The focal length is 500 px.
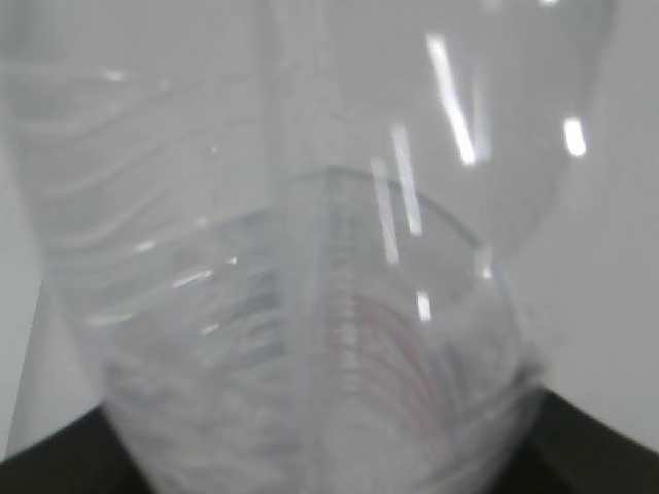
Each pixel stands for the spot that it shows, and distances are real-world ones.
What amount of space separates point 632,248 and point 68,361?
0.455 meters

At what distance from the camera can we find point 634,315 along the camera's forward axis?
0.334 metres

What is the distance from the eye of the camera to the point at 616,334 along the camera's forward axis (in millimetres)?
335

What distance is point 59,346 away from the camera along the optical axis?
1.467ft

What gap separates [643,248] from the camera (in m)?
0.344

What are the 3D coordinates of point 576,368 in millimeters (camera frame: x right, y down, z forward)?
(165, 95, 344)

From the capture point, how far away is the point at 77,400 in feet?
1.404

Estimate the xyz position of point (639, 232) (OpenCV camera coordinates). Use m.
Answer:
(0.210, 0.003, 0.347)

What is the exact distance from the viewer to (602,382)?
0.334 metres

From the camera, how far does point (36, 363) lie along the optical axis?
44.2 centimetres

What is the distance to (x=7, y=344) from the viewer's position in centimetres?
41.8

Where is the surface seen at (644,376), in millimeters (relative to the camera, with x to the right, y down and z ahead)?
(197, 94, 322)

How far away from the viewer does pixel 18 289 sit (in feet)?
1.424
